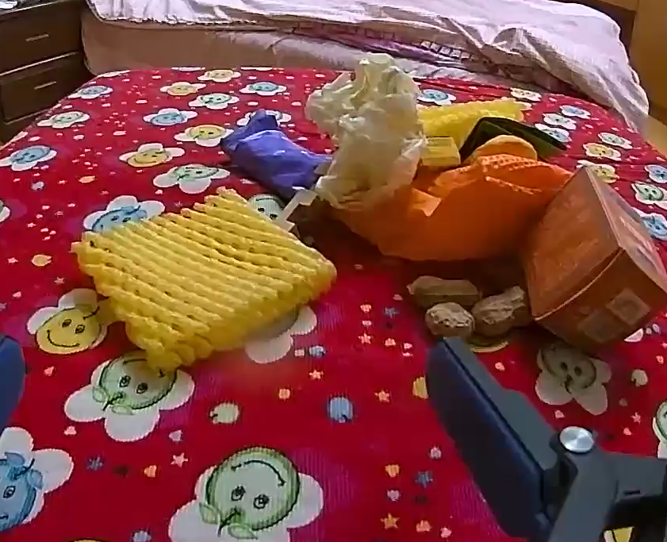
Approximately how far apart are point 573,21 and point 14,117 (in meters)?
2.138

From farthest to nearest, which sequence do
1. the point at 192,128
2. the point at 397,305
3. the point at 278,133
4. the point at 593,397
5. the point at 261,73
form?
the point at 261,73
the point at 192,128
the point at 278,133
the point at 397,305
the point at 593,397

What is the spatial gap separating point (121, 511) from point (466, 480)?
0.099 meters

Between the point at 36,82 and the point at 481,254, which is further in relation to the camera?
the point at 36,82

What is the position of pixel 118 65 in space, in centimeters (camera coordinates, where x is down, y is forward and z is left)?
(-73.1, 150.6, 75.4)

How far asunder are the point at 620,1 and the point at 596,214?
130.17 inches

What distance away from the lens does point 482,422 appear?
8.7 cm

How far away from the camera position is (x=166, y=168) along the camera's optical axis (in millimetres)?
270

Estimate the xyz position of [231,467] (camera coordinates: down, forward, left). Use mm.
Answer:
(58, 134, 27)

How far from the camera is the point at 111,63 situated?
1.516 m

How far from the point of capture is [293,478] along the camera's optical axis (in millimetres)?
133

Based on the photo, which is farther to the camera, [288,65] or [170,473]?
[288,65]

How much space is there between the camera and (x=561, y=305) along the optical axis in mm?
162

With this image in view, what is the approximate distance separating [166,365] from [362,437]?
0.068 m

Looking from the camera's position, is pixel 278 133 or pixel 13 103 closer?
pixel 278 133

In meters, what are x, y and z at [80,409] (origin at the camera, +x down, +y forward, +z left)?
(0.048, 0.140, 0.079)

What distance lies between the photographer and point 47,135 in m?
0.302

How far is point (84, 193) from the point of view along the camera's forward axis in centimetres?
24.3

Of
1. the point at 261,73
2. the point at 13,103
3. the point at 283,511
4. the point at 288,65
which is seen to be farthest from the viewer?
the point at 13,103

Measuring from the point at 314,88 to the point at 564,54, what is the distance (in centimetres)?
69.7

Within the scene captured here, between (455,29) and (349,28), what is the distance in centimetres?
27.0

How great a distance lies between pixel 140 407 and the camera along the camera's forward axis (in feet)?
0.478

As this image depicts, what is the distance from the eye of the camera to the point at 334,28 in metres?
1.103
